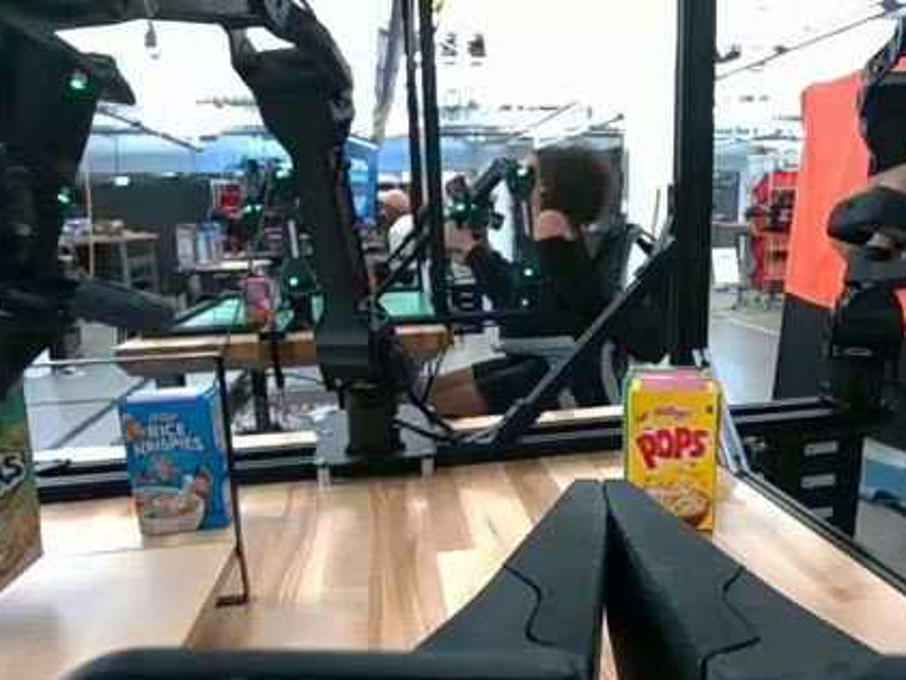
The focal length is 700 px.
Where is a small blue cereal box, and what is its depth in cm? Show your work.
Position in the image: (168, 418)
Edges: (168, 388), (183, 529)
Apparent size = √((183 - 168)² + (529 - 388)²) = 142 px
Real size ≈ 10.3 cm
Depth = focal length · real size / apparent size = 700 · 10.3 / 142 = 50.8 cm
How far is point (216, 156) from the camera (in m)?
4.07
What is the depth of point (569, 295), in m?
1.84
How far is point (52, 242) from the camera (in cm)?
37.3
